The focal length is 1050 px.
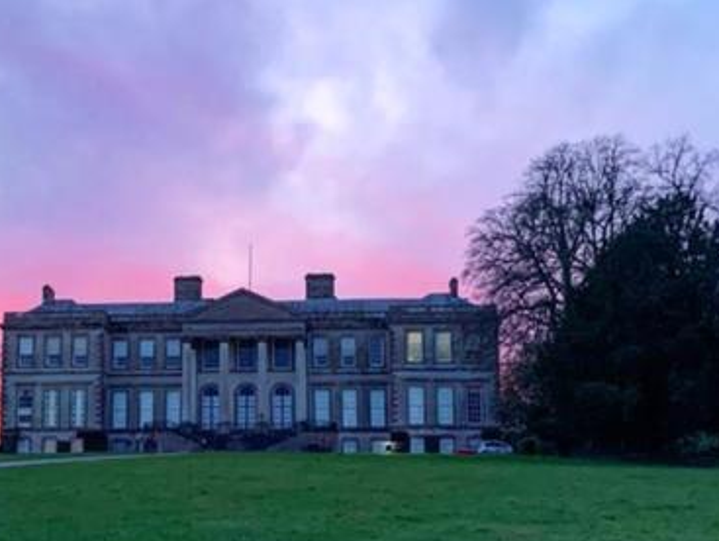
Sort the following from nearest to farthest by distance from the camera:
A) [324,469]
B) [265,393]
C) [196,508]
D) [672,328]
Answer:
[196,508], [324,469], [672,328], [265,393]

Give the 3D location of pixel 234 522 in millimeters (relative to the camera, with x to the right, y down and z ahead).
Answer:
(-1745, 3515, 14336)

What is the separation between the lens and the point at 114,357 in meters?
72.7

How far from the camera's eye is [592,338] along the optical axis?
40.0 metres

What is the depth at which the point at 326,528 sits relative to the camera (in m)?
13.8

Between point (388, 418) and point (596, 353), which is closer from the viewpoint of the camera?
point (596, 353)

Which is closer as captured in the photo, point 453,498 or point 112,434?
point 453,498

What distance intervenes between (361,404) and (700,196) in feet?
108

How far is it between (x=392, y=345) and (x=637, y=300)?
33207 mm

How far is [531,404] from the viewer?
4596cm

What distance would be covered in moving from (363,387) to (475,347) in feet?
30.9

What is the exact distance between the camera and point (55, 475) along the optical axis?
25.3m

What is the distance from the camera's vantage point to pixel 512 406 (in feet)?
176

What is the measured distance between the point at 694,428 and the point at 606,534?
27.4m

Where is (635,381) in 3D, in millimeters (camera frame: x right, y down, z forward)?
(10089, 4138, 39862)

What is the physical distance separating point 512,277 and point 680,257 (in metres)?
7.33

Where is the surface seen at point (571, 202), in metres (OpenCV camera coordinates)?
(9.10, -2.88, 47.05)

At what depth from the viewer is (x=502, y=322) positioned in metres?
46.5

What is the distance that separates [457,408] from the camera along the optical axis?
7078 cm

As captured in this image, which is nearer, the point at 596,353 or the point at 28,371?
the point at 596,353

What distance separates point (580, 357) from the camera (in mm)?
40499

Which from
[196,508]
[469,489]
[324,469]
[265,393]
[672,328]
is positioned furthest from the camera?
[265,393]

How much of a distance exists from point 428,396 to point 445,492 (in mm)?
51362
